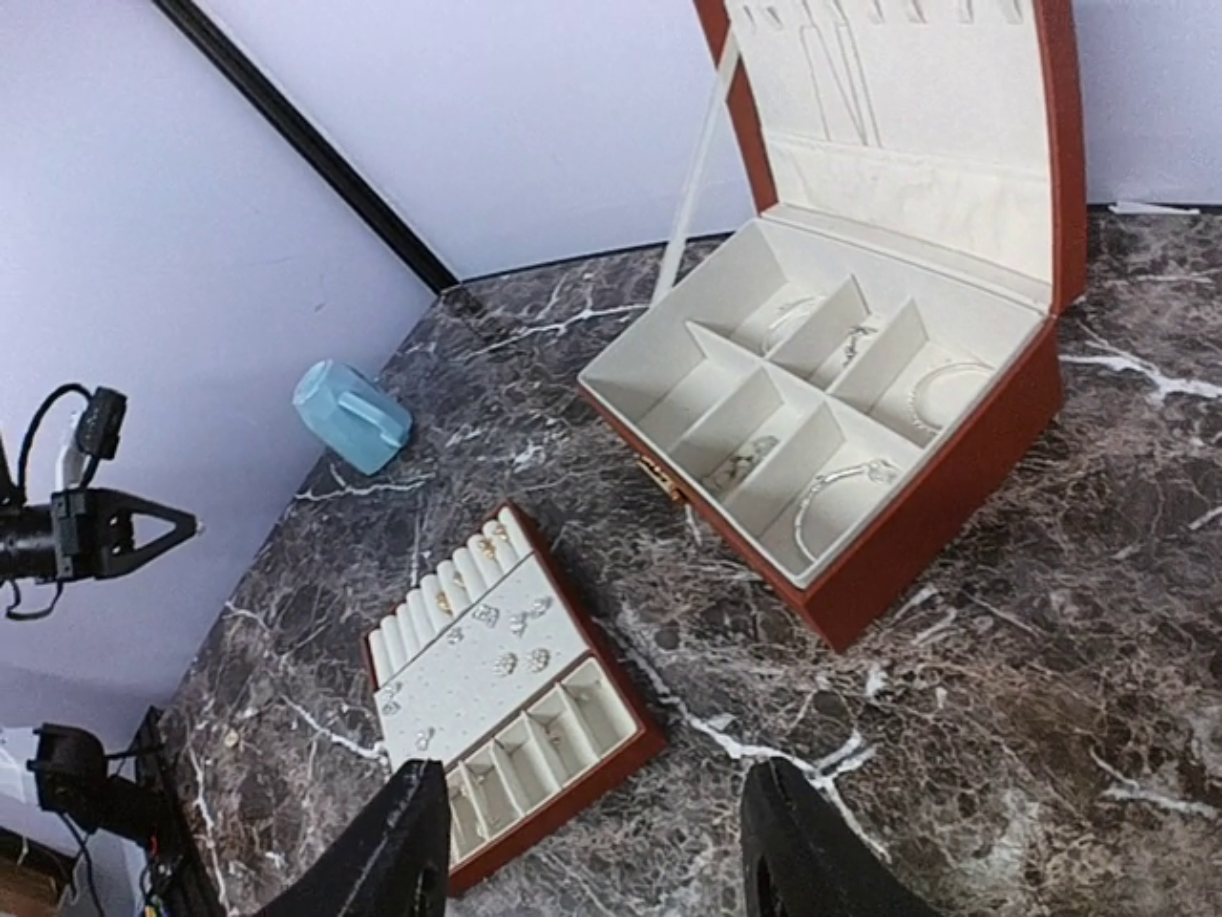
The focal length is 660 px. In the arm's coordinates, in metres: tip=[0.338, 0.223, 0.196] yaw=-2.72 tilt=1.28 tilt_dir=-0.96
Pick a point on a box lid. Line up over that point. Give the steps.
Box lid: at (898, 98)
Going straight down, the gripper lands at: (856, 878)
Offset right in the image ≈ 0.147 m
Offset up in the image ≈ 0.286 m
Image right, in the arm's axes = (cos(yaw), sin(yaw)) = (cos(-2.72), sin(-2.72)) = (-0.912, -0.409)
Image up, in the arm's axes = (-sin(yaw), cos(yaw)) = (0.409, -0.912)
Move = offset right × image right + offset up × image up = 0.147 × (-0.912, -0.409) + 0.286 × (0.409, -0.912) = (-0.017, -0.321) m
Target = tip + move = (0.338, 0.223) + (-0.017, -0.321) = (0.321, -0.098) m
Length of the move = √((-0.017)² + (-0.321)²) = 0.321 m
Already lined up (within 0.02 m)? 0.321 ≥ 0.02, so no
